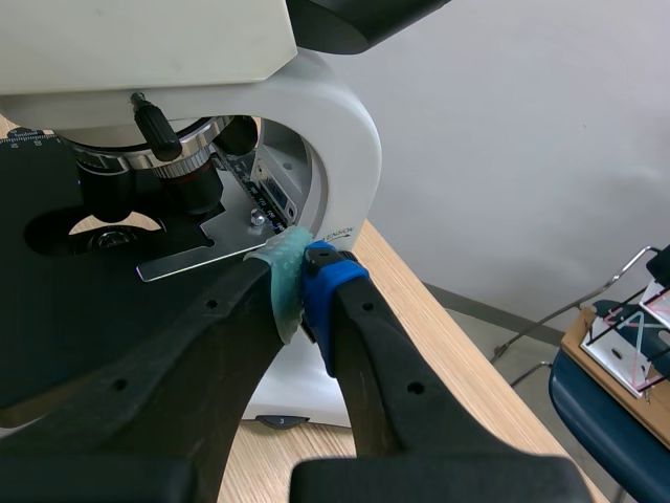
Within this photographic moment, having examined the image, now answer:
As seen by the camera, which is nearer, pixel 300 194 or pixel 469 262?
pixel 300 194

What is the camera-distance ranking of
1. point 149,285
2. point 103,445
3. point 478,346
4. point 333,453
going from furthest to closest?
point 478,346 > point 333,453 > point 149,285 > point 103,445

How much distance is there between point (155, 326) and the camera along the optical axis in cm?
16.7

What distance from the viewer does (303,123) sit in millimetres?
176

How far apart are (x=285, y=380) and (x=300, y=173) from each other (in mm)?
161

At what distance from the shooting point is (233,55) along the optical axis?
0.412ft

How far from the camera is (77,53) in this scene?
10.4cm

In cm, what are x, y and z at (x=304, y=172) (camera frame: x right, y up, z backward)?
(-2.2, 4.5, -24.0)

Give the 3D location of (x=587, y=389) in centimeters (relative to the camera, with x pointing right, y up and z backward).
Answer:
(55.7, -31.7, -91.6)

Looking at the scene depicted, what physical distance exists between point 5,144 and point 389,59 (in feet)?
2.770

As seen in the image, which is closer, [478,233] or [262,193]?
[262,193]

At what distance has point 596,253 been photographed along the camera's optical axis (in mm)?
1283

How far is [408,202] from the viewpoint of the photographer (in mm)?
1186

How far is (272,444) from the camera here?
1.086 feet

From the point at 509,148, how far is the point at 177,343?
3.752ft

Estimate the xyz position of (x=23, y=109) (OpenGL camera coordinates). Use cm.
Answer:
(-9.1, 4.0, -11.5)

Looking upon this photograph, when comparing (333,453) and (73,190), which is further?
(333,453)

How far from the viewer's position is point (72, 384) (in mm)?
145

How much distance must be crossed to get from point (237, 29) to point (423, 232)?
1.181m

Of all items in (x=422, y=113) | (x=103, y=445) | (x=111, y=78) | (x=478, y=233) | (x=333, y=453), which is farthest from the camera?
(x=478, y=233)

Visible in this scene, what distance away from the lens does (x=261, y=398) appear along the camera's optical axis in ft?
0.995

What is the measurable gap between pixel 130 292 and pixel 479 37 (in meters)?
0.934

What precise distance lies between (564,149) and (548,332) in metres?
0.771
